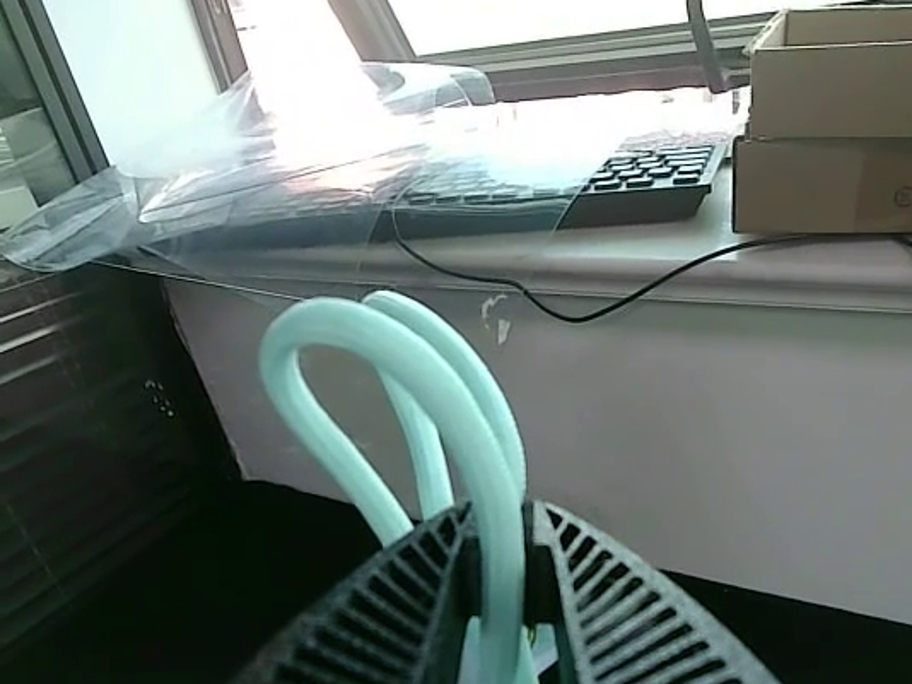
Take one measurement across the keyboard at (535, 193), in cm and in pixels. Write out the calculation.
True size ≈ 29.8 cm
Opposite edges: (233, 224), (712, 176)
Size in pixels = √((712 - 233)² + (224 - 176)²) = 481 px
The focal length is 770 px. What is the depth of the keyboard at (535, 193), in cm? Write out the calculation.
Distance from the camera = focal length · true size / size in pixels = 770 · 29.8 / 481 = 47.7 cm
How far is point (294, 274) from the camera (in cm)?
50.5
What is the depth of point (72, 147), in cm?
58.7
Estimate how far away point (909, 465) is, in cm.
43.2
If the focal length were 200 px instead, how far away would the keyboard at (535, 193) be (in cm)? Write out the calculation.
Distance from the camera = focal length · true size / size in pixels = 200 · 29.8 / 481 = 12.4 cm
